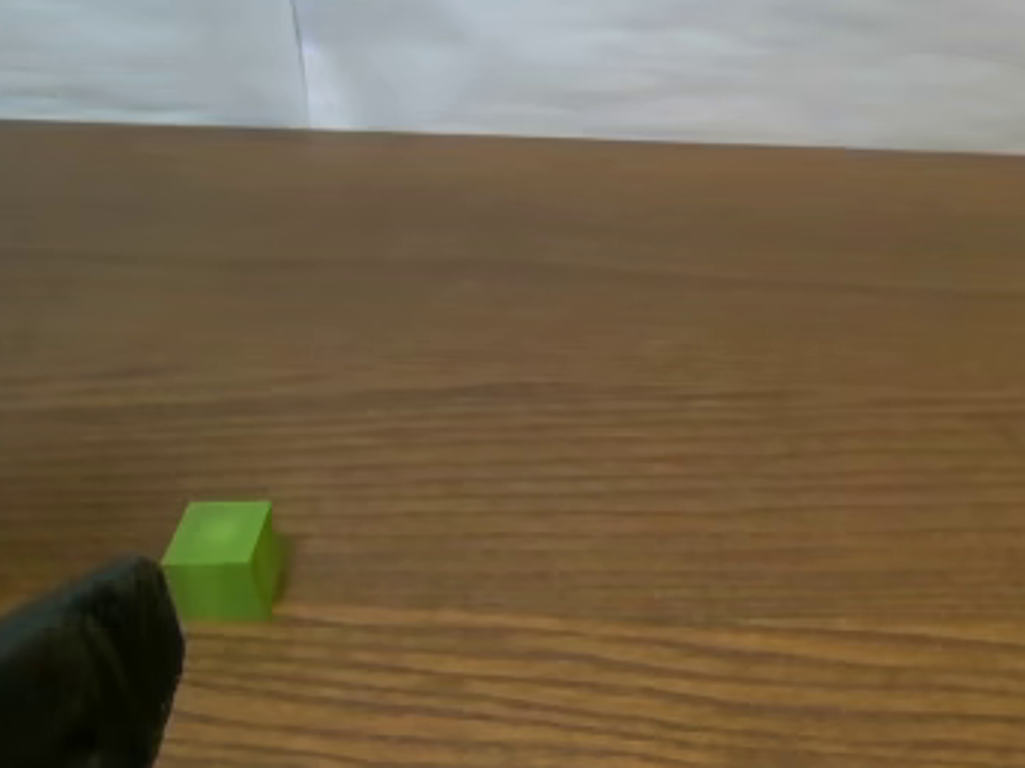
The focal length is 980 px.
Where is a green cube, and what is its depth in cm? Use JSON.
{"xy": [225, 545], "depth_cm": 30.3}
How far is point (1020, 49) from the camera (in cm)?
60.1
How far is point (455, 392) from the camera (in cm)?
40.8
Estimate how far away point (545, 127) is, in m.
0.639
